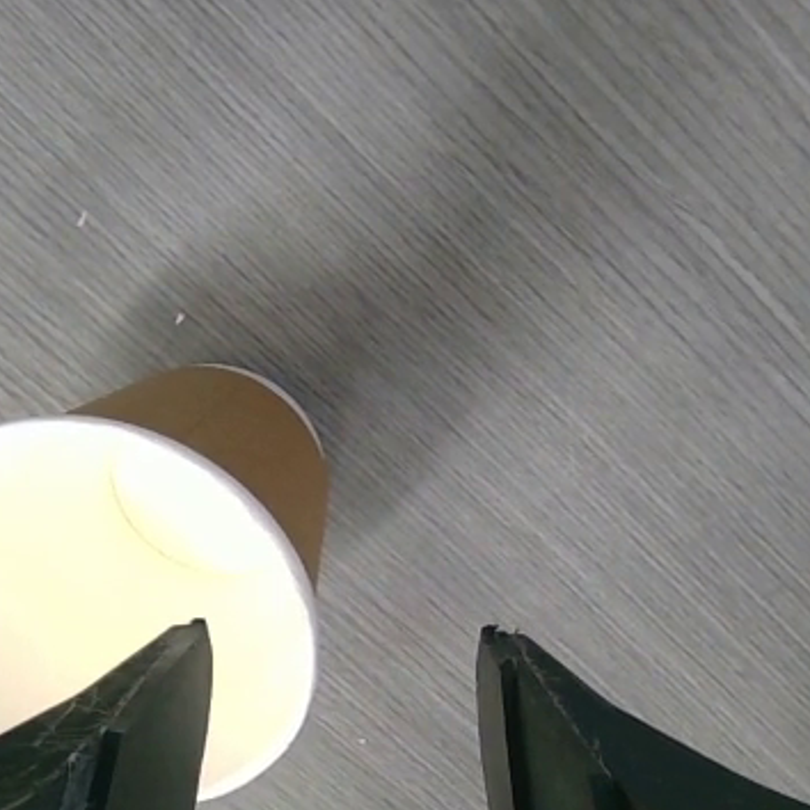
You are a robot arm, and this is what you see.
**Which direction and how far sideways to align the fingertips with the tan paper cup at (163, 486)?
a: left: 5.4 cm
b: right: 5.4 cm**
a: left: 5.4 cm

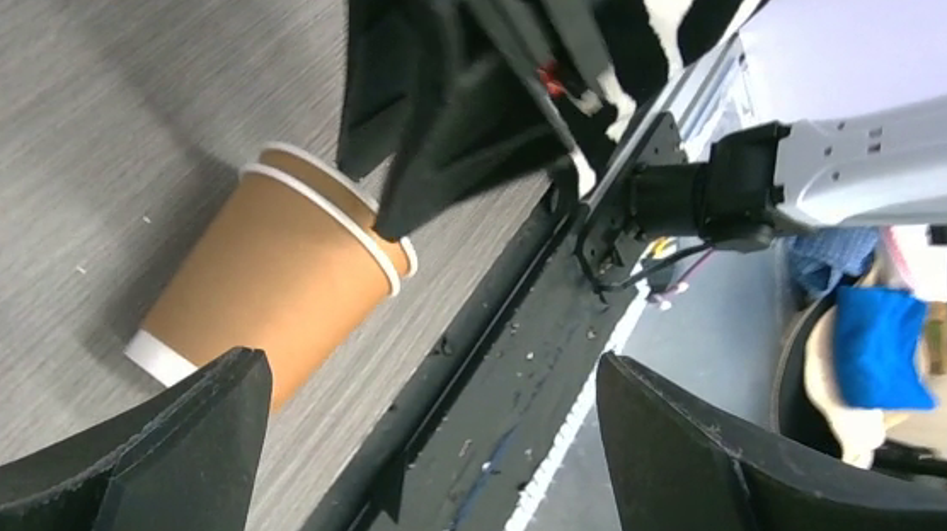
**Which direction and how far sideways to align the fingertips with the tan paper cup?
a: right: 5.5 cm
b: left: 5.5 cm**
b: left: 5.5 cm

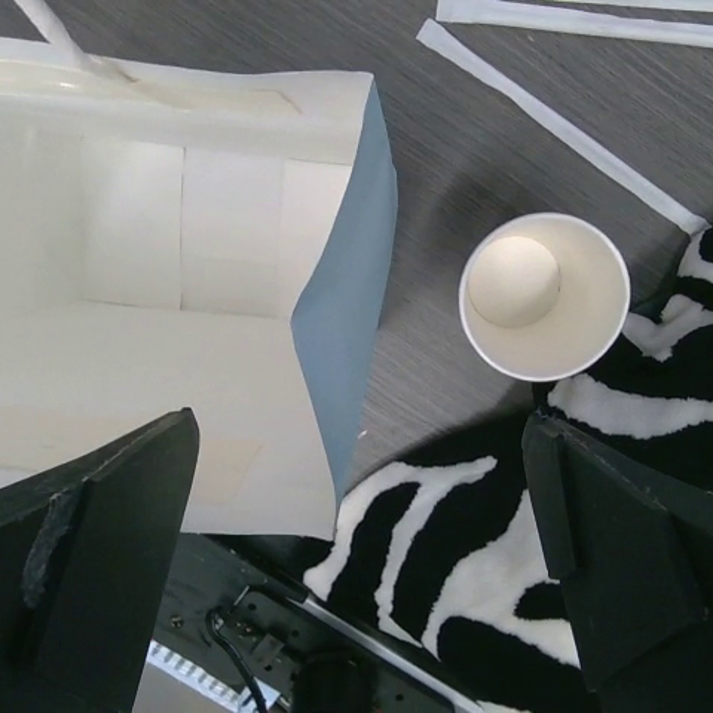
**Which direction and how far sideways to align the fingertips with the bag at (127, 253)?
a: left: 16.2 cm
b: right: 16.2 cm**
a: left: 16.2 cm

